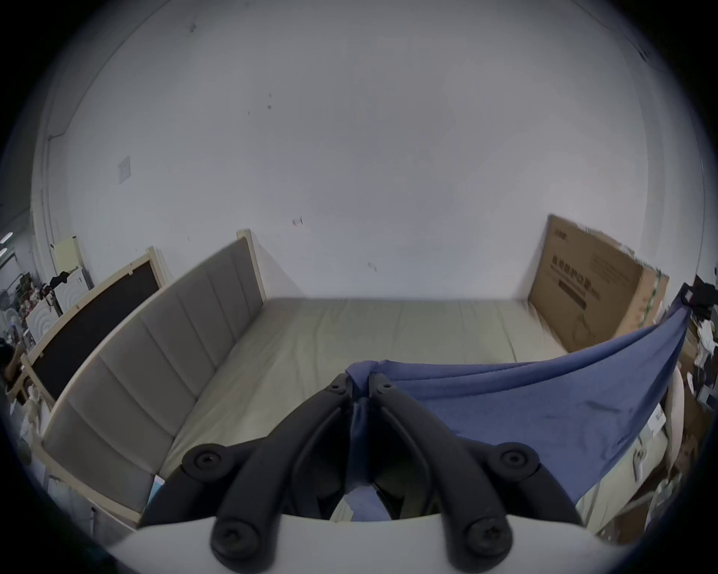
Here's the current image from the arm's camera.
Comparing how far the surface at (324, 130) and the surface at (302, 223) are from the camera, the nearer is the surface at (324, 130).
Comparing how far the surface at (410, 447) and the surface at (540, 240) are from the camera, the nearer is the surface at (410, 447).
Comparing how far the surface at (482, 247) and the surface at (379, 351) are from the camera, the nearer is the surface at (379, 351).
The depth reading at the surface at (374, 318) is 0.910 m.
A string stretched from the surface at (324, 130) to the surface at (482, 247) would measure 0.873 m.
